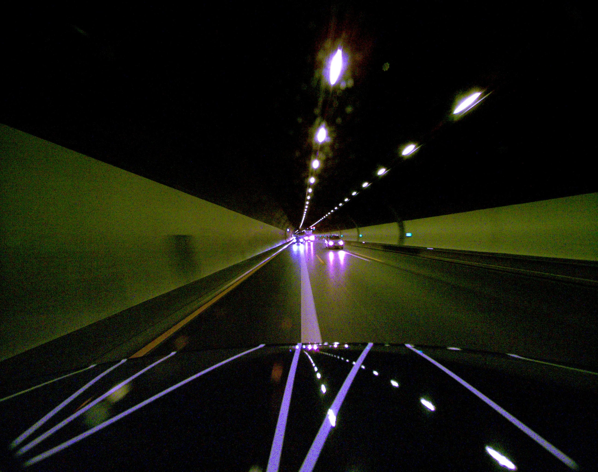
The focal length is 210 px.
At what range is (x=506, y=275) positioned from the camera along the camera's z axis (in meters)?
7.52

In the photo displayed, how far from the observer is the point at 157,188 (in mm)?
5638

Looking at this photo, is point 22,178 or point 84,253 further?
point 84,253

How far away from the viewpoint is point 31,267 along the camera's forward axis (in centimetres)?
309

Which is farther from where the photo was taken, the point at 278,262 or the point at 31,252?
the point at 278,262

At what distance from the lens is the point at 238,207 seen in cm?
1230

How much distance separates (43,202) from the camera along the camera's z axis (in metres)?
3.24

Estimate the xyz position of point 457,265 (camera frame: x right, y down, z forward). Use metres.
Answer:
(7.38, 1.27, 9.86)

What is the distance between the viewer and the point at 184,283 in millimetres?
6641

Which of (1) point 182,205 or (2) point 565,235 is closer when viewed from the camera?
(1) point 182,205

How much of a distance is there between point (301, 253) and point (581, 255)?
16243 millimetres

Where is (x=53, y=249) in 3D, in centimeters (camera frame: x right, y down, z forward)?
(-396, 17, 337)

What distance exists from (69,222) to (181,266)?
3338 millimetres

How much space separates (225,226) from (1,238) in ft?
26.8

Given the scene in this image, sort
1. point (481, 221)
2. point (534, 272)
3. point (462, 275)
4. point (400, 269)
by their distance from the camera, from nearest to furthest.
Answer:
point (534, 272) < point (462, 275) < point (400, 269) < point (481, 221)

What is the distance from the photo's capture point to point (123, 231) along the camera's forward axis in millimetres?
4745

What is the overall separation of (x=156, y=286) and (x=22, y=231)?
9.17 ft

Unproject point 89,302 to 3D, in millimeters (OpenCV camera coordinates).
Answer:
(-3772, 1151, 3753)

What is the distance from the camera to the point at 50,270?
3.29m

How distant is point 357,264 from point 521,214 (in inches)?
386

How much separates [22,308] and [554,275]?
1166 centimetres

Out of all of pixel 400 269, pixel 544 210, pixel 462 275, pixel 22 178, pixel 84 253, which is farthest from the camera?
pixel 544 210

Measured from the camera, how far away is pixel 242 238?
14087mm
